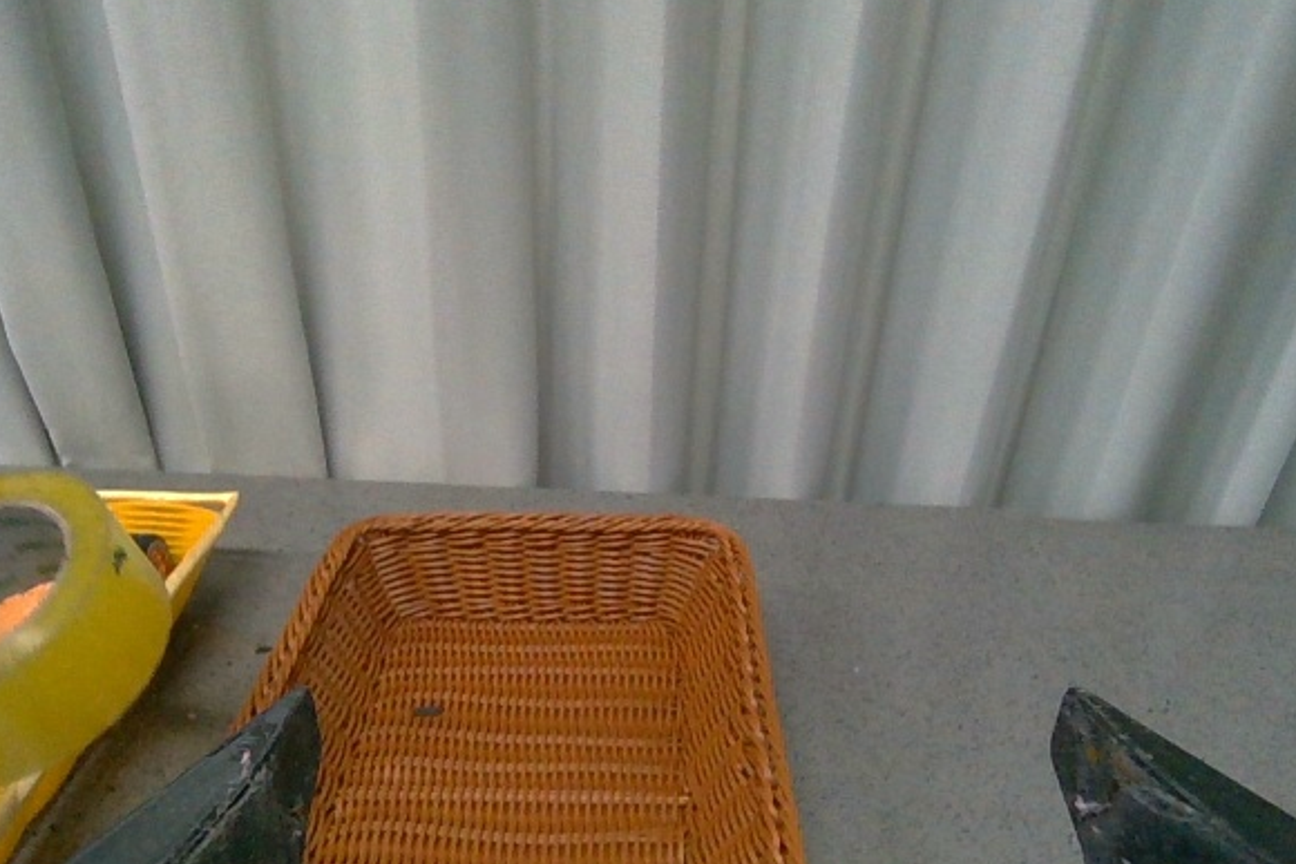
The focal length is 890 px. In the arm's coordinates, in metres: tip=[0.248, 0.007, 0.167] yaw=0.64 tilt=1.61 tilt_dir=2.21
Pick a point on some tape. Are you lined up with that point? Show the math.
Tape: pixel (14, 637)
Spot straight below the gripper: below the image
Offset right in the image ≈ -0.217 m
Offset up in the image ≈ 0.176 m
Image right, in the arm's axes = (cos(yaw), sin(yaw)) = (cos(0.64), sin(0.64)) = (0.802, 0.597)
Image up, in the arm's axes = (-sin(yaw), cos(yaw)) = (-0.597, 0.802)
Move = offset right × image right + offset up × image up = -0.217 × (0.802, 0.597) + 0.176 × (-0.597, 0.802) = (-0.279, 0.012) m
Goal = tip + move = (0.248, 0.007) + (-0.279, 0.012) = (-0.031, 0.019) m
Distance to move = √((-0.279)² + 0.012²) = 0.279 m
Lined up (within 0.02 m)? 0.279 ≥ 0.02, so no
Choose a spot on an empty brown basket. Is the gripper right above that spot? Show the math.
Empty brown basket: pixel (530, 838)
Spot straight below the gripper: below the image
Offset right in the image ≈ -0.043 m
Offset up in the image ≈ 0.207 m
Image right, in the arm's axes = (cos(yaw), sin(yaw)) = (cos(0.64), sin(0.64)) = (0.802, 0.597)
Image up, in the arm's axes = (-sin(yaw), cos(yaw)) = (-0.597, 0.802)
Move = offset right × image right + offset up × image up = -0.043 × (0.802, 0.597) + 0.207 × (-0.597, 0.802) = (-0.158, 0.140) m
Goal = tip + move = (0.248, 0.007) + (-0.158, 0.140) = (0.090, 0.147) m
Distance to move = √((-0.158)² + 0.140²) = 0.211 m
Lined up (within 0.02 m)? 0.211 ≥ 0.02, so no
